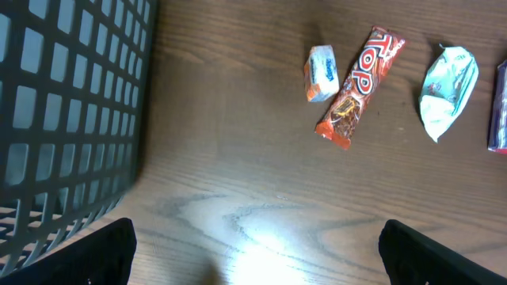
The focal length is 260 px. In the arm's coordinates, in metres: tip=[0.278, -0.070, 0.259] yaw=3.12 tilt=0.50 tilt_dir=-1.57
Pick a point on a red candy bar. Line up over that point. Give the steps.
Red candy bar: pixel (384, 44)
Spot straight below the gripper: (257, 175)
Gap right in the image ≈ 0.167 m
Gap up in the image ≈ 0.178 m
Image right, in the arm's axes = (cos(yaw), sin(yaw)) = (cos(3.12), sin(3.12)) = (-1.000, 0.022)
Image up, in the arm's axes = (-sin(yaw), cos(yaw)) = (-0.022, -1.000)
Move = gap right × image right + gap up × image up = 0.167 × (-1.000, 0.022) + 0.178 × (-0.022, -1.000) = (-0.171, -0.174) m
Goal = tip + move = (0.278, -0.070) + (-0.171, -0.174) = (0.107, -0.244) m
Distance to move = √((-0.171)² + (-0.174)²) = 0.244 m
Lined up before the move (within 0.02 m)? 0.244 ≥ 0.02, so no
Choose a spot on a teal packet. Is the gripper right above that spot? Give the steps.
Teal packet: pixel (453, 72)
Spot straight below the gripper: (257, 175)
Gap right in the image ≈ 0.243 m
Gap up in the image ≈ 0.134 m
Image right, in the arm's axes = (cos(yaw), sin(yaw)) = (cos(3.12), sin(3.12)) = (-1.000, 0.022)
Image up, in the arm's axes = (-sin(yaw), cos(yaw)) = (-0.022, -1.000)
Move = gap right × image right + gap up × image up = 0.243 × (-1.000, 0.022) + 0.134 × (-0.022, -1.000) = (-0.246, -0.129) m
Goal = tip + move = (0.278, -0.070) + (-0.246, -0.129) = (0.032, -0.199) m
Distance to move = √((-0.246)² + (-0.129)²) = 0.278 m
Lined up (within 0.02 m)? 0.278 ≥ 0.02, so no
